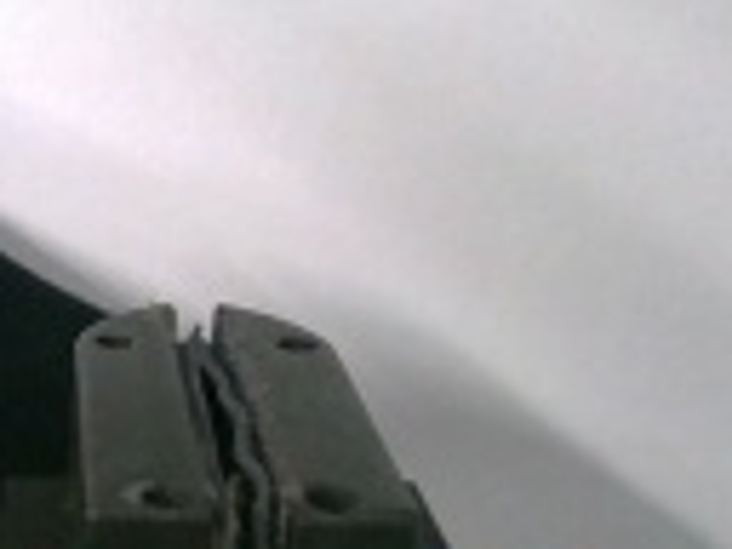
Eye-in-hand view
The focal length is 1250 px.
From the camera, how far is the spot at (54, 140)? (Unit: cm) Approximately 13.5 cm.
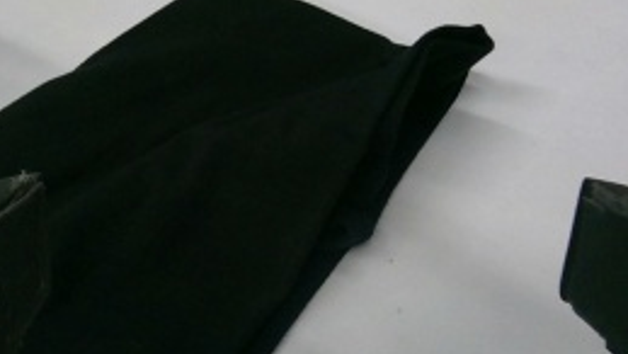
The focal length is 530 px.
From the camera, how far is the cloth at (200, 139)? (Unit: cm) Approximately 24.4 cm.
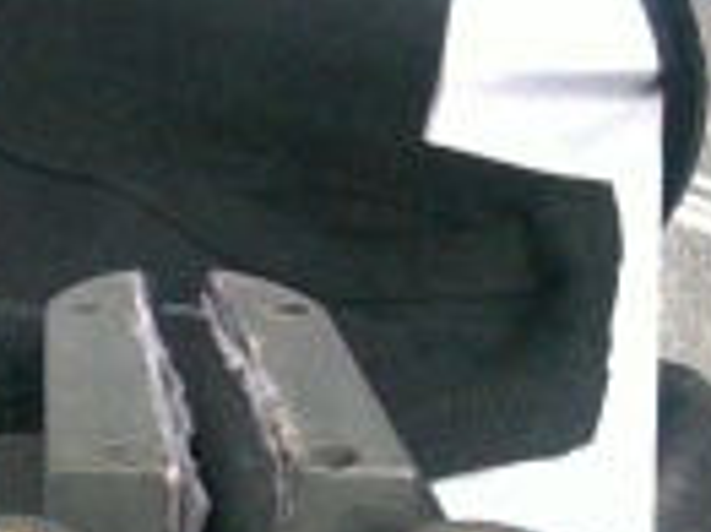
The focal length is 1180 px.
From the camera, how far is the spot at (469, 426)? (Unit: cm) Approximately 21.3 cm.
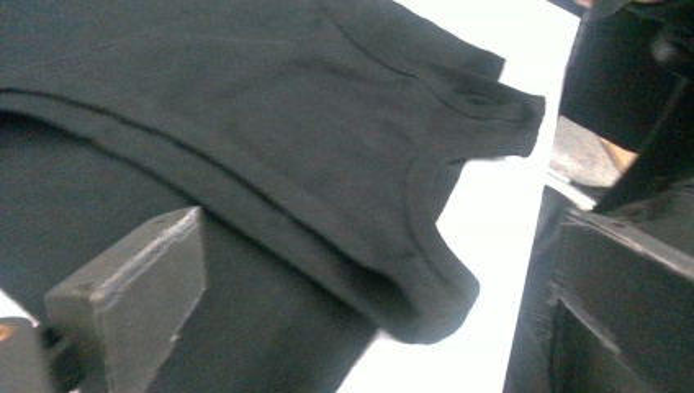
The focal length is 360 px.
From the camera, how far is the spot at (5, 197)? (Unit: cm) Approximately 15.1 cm.
